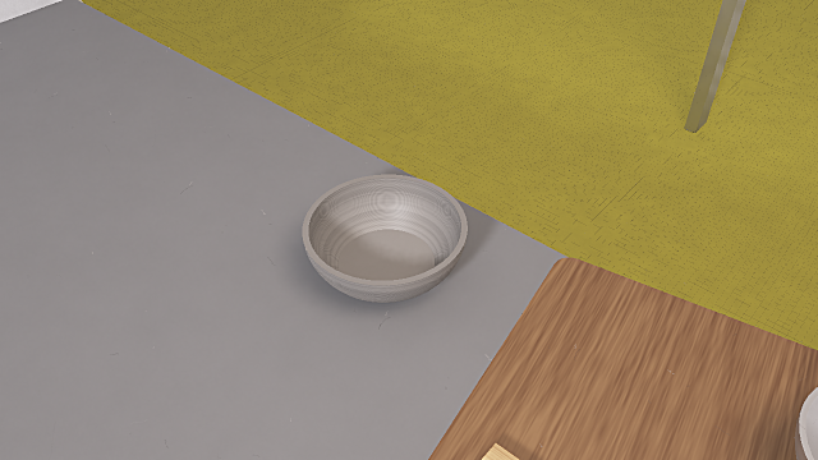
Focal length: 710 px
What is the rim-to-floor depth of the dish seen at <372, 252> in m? 0.041
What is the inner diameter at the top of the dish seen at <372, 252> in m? 0.120
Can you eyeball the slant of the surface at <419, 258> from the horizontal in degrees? 0
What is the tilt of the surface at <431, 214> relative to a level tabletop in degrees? 62
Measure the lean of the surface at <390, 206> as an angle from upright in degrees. 32
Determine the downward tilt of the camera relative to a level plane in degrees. 42
